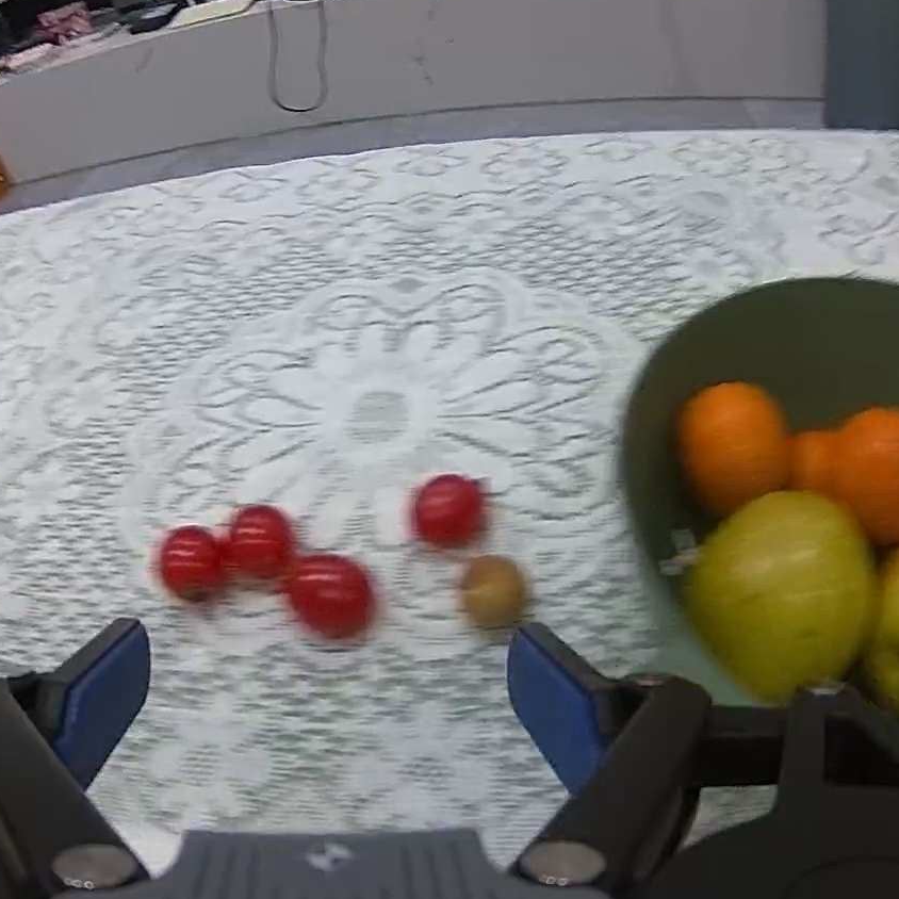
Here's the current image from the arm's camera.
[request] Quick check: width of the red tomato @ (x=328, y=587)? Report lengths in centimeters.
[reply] 3.2
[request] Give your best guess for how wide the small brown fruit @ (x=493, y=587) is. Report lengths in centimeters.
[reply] 2.4
